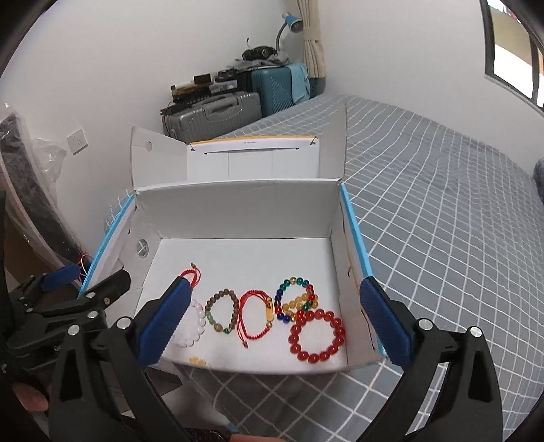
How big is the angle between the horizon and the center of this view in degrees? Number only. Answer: 43
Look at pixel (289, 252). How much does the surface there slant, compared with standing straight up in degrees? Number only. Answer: 89
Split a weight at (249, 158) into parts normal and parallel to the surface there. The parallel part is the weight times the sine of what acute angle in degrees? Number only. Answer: 56
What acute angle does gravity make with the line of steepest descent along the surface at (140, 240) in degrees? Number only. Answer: 0
